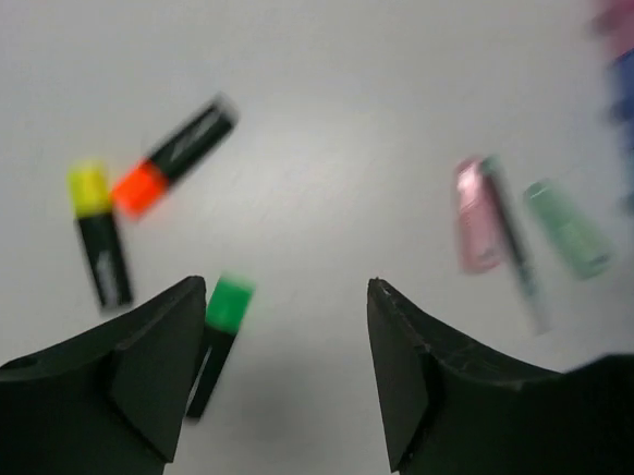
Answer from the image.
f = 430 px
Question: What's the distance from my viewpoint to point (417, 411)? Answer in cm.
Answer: 8.6 cm

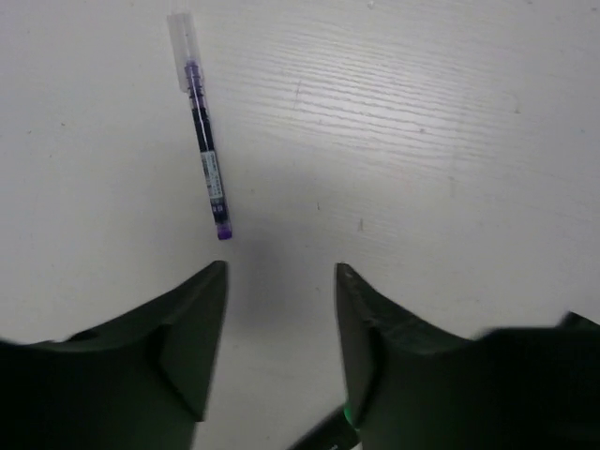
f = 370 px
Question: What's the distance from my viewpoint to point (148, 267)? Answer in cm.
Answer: 26.1 cm

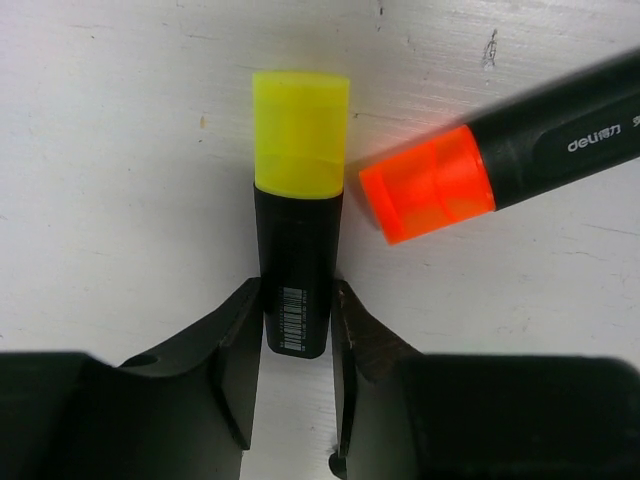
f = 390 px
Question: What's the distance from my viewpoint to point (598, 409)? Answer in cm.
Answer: 3.1 cm

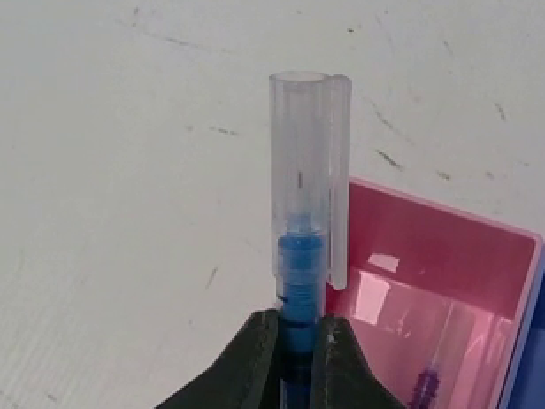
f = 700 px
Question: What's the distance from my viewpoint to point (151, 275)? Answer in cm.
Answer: 30.8 cm

